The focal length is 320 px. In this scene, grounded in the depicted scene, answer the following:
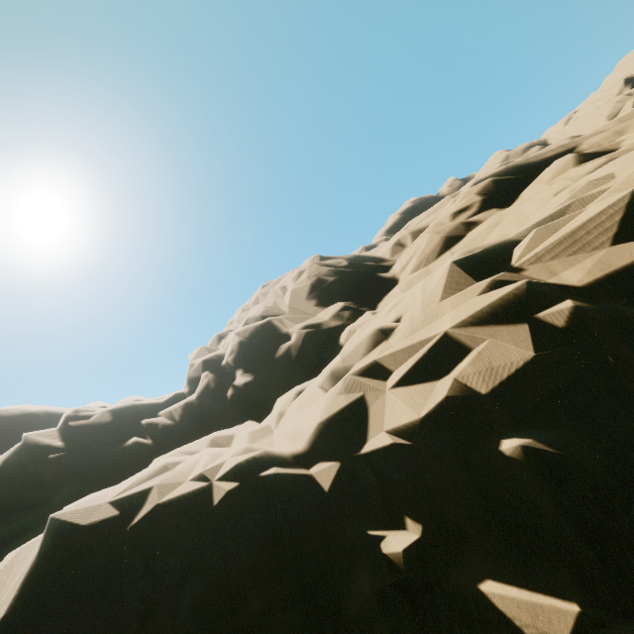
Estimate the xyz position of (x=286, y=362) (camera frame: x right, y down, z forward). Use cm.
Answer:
(-98, 147, 1031)

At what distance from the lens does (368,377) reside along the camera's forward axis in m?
5.05

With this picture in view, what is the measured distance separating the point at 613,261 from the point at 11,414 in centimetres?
4135

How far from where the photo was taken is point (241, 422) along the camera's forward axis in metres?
9.93

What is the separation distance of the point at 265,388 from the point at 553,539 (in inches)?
336

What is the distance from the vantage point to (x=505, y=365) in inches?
135

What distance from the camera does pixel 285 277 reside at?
57.0 ft

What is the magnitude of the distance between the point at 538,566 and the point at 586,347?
223cm

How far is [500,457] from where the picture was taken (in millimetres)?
3203

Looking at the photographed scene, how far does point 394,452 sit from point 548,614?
1.94 meters

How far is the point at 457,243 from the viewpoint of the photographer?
10.0m

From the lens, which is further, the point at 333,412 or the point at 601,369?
the point at 333,412

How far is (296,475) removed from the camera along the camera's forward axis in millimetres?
4988

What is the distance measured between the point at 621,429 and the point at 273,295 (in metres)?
14.3

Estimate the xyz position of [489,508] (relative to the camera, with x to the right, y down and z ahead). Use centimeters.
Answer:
(192, 213, 352)

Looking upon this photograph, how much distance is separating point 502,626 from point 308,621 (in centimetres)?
251

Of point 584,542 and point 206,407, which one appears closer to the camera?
point 584,542

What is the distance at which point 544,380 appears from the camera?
331 centimetres

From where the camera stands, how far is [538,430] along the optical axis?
316 centimetres

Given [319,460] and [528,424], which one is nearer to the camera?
[528,424]

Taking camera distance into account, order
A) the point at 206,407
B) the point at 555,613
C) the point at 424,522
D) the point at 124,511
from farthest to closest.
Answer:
1. the point at 206,407
2. the point at 124,511
3. the point at 424,522
4. the point at 555,613

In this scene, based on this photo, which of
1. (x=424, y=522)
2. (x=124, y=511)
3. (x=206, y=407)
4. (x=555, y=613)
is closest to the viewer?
(x=555, y=613)

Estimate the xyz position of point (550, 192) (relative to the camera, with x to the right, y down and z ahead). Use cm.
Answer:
(562, -300, 764)
